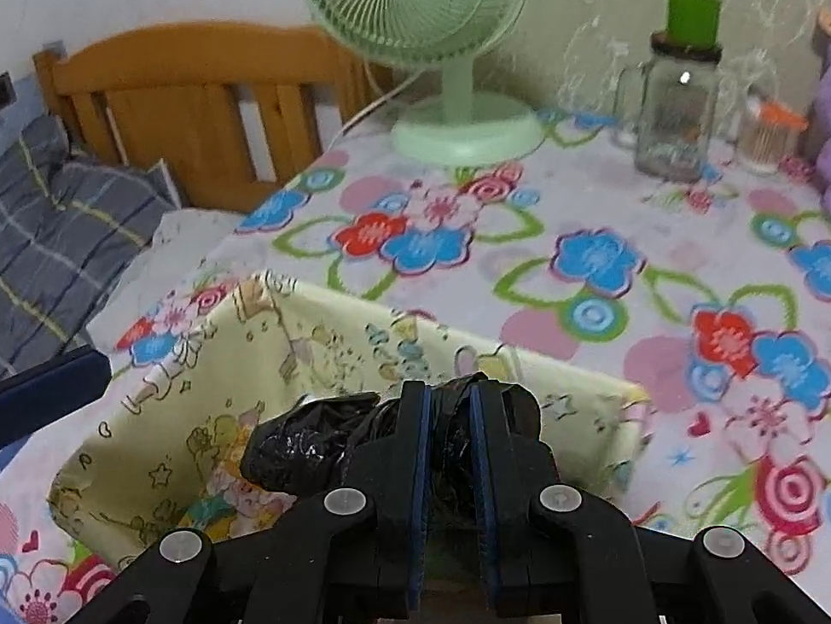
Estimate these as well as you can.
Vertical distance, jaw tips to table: 14.6 centimeters
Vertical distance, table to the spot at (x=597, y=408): 8.5 centimeters
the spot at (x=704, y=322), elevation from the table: 0.0 centimeters
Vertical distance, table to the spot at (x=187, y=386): 8.2 centimeters
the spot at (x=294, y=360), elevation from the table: 4.5 centimeters
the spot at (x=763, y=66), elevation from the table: 10.0 centimeters
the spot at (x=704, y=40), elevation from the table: 14.6 centimeters
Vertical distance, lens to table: 25.5 centimeters
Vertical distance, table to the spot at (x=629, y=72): 6.2 centimeters
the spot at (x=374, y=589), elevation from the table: 17.8 centimeters
